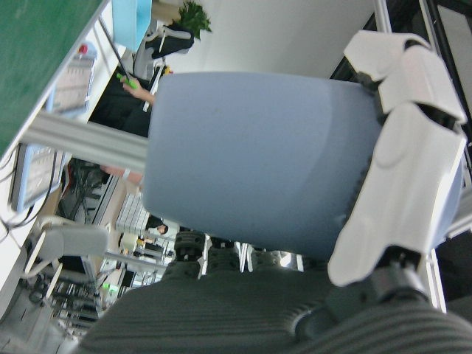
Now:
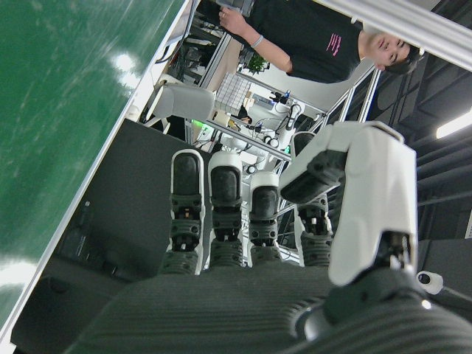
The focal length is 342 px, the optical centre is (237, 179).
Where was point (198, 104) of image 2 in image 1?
[92, 241]
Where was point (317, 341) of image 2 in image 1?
on the gripper
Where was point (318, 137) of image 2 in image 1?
moved
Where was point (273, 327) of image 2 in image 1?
on the gripper
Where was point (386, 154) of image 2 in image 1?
moved
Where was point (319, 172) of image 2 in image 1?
moved
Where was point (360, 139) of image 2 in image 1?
moved
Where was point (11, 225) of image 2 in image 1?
out of view
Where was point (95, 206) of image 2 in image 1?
out of view
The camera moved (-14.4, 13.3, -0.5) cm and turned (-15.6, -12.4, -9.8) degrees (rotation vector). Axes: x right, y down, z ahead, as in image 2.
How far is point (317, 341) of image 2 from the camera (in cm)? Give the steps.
In image 1: it moves with the camera, so can't triangulate
Estimated depth ≈ 7.1 cm
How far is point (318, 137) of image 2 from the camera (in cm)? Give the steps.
In image 1: it moved, so can't triangulate
Estimated depth ≈ 12.5 cm
